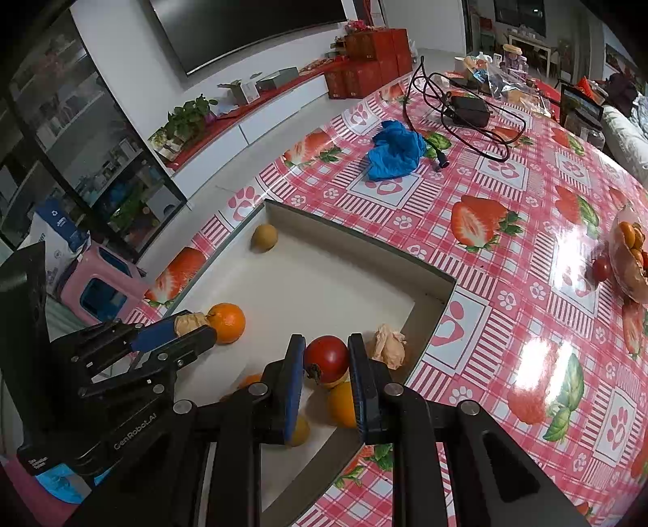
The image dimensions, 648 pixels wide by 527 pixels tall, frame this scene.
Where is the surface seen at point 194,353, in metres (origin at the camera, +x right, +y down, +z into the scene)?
(-0.089, 0.052, 0.147)

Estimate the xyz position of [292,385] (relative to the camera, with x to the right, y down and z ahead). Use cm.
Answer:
(-1.2, 3.8, 8.2)

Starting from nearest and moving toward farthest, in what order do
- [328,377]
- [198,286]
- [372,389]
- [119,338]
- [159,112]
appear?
[372,389] < [328,377] < [119,338] < [198,286] < [159,112]

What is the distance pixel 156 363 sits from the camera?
0.386 feet

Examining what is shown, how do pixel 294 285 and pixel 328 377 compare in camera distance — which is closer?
pixel 328 377

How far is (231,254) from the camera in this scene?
24.9 centimetres

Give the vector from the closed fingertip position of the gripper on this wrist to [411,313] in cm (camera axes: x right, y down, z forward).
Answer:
(6.6, -0.7, 6.1)

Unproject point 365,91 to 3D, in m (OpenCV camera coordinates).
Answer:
(0.324, -1.549, 1.643)

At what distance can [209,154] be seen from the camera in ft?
4.107

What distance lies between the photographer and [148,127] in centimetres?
102.2

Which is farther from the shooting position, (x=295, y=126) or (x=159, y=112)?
(x=295, y=126)

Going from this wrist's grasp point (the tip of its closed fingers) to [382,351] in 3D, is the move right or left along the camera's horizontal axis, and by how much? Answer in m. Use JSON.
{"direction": "right", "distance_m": 0.036}

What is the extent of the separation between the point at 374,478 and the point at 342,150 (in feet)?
1.246

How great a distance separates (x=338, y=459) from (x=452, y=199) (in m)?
0.271

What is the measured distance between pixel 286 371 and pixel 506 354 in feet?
0.565

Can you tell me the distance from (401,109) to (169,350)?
0.494 meters

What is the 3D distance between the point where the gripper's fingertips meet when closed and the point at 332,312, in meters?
0.079

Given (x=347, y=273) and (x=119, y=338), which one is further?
(x=347, y=273)

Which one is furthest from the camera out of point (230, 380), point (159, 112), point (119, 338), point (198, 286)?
point (159, 112)

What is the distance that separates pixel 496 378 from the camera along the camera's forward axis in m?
0.148

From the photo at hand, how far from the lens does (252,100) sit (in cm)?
135.5

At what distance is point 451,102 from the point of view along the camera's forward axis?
30.0cm

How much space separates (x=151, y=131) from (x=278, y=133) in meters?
0.872

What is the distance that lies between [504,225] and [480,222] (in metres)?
0.030

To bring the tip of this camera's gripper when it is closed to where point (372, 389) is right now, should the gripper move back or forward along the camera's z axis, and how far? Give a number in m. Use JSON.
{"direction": "back", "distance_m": 0.051}

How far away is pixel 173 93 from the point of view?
1.017m

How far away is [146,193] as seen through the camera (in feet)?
3.551
